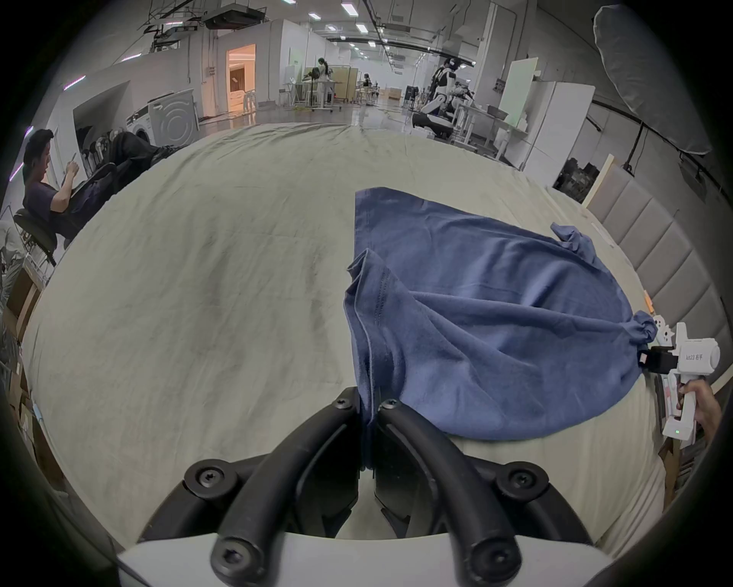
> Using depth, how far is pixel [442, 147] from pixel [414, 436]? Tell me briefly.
About 84.3 cm.
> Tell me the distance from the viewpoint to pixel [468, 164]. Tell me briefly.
Roughly 54.8 cm from the viewpoint.
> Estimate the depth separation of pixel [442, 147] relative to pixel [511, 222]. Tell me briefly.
It's 28.3 cm farther away.
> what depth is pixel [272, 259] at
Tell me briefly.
21.5 cm or so.
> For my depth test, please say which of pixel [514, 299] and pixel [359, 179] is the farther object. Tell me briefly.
I'd go with pixel [359, 179].
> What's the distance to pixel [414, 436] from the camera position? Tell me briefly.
I'd estimate 6.6 cm.
